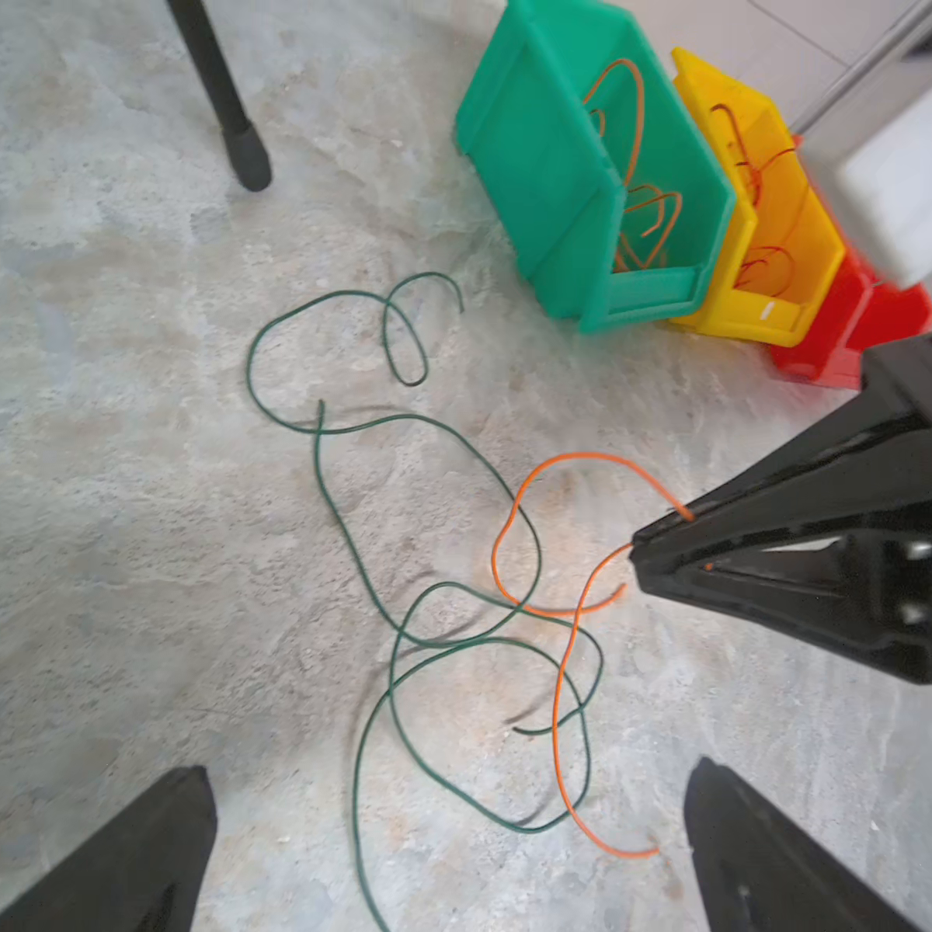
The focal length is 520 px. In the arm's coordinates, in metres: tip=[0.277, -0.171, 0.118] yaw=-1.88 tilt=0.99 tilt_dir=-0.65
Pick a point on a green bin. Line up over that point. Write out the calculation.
Green bin: pixel (553, 169)
Going straight down, the gripper lands at: (312, 769)
Gap right in the picture ≈ 0.085 m
Gap up in the picture ≈ 0.273 m
Picture right, in the arm's axes = (cos(yaw), sin(yaw)) = (cos(-1.88), sin(-1.88)) = (-0.304, -0.953)
Picture up, in the arm's axes = (-sin(yaw), cos(yaw)) = (0.953, -0.304)
Move = gap right × picture right + gap up × picture up = 0.085 × (-0.304, -0.953) + 0.273 × (0.953, -0.304) = (0.234, -0.164) m
Target = tip + move = (0.277, -0.171) + (0.234, -0.164) = (0.511, -0.335) m
Length of the move = √(0.234² + (-0.164)²) = 0.286 m
Lined up before moving (within 0.02 m)? 0.286 ≥ 0.02, so no
